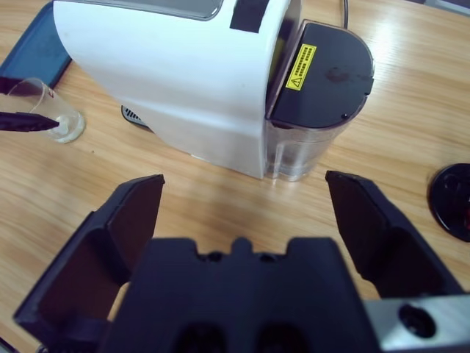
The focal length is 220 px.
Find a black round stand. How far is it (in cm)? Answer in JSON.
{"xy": [452, 200], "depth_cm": 29.2}
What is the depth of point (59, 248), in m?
0.345
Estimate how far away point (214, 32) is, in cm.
14.2
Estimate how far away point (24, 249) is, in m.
0.351
